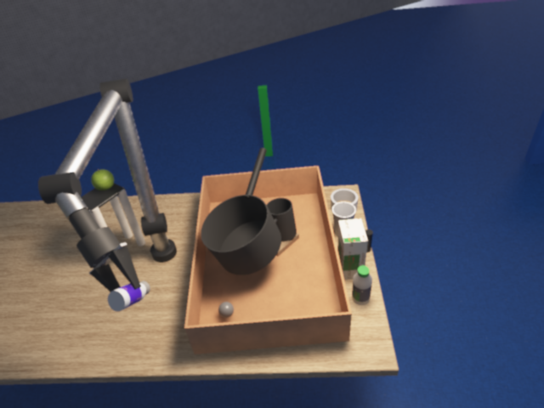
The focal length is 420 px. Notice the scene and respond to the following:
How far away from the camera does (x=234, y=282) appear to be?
4.113ft

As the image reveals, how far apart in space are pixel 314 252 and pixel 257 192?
12.92 inches

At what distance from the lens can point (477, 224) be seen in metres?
2.365

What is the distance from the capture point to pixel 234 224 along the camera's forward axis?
50.70 inches

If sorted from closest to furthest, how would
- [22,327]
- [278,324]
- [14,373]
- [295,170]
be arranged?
[278,324]
[14,373]
[22,327]
[295,170]

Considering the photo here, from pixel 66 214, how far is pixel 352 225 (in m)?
0.714

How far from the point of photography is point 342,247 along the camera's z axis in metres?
1.175

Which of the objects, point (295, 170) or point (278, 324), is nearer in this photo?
point (278, 324)

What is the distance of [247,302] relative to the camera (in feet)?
3.928

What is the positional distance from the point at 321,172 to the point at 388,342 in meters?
1.843

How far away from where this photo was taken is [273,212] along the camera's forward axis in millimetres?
1347

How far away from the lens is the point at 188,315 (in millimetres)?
1039

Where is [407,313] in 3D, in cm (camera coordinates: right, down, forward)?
(63.1, 50.8, 197.4)

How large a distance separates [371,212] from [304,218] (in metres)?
1.171

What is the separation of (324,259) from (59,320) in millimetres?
785

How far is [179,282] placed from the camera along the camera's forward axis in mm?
1273

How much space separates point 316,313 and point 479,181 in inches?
76.60

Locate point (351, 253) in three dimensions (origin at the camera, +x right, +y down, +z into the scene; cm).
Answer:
(21.7, 13.6, 115.9)

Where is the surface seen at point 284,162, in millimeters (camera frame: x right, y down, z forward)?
(86, -287, 2949)

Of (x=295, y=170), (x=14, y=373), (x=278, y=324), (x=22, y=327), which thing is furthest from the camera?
(x=295, y=170)

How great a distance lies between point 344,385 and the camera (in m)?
1.741

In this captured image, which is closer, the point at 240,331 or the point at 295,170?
the point at 240,331
